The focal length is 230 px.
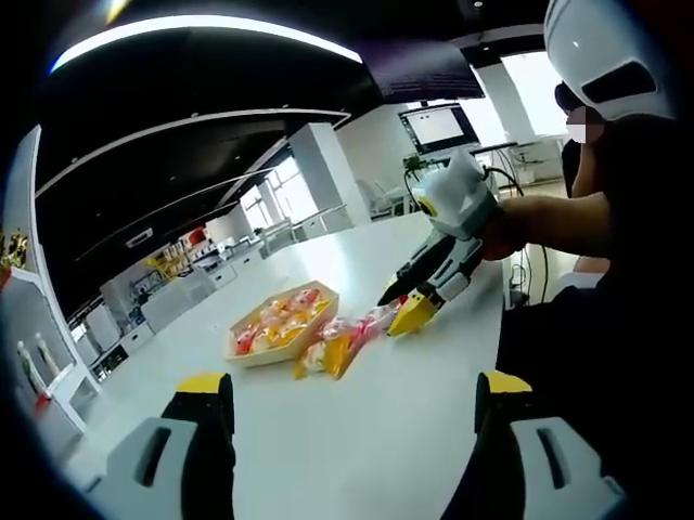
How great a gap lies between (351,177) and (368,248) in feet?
13.39

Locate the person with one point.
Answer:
[607, 238]

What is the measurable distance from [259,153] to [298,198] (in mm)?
1465

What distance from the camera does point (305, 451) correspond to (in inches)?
5.44

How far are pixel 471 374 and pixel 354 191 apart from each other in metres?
4.41

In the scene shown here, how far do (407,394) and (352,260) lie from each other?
0.43 meters

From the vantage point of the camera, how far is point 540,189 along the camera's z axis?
2.88 m

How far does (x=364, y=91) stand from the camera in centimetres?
349.6

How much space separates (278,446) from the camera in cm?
14.7

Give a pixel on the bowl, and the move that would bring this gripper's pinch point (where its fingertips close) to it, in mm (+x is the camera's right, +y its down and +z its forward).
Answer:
(254, 354), offset (-125, 66, 131)

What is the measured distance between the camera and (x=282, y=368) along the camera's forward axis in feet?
0.86

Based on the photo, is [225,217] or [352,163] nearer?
[352,163]

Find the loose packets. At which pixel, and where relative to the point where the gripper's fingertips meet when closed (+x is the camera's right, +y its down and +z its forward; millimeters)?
(337, 347), offset (-15, 41, 114)

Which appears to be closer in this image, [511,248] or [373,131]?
[511,248]

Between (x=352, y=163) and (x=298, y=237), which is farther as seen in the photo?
(x=352, y=163)

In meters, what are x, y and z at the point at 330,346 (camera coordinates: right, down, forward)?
(-0.026, 0.090, 0.239)

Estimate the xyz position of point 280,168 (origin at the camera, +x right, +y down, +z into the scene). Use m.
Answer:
(-1.846, -2.387, 5.160)

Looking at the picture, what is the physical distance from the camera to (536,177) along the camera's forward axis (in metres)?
2.97

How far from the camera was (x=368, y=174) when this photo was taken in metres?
4.84

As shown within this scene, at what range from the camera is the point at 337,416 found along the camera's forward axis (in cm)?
16.8
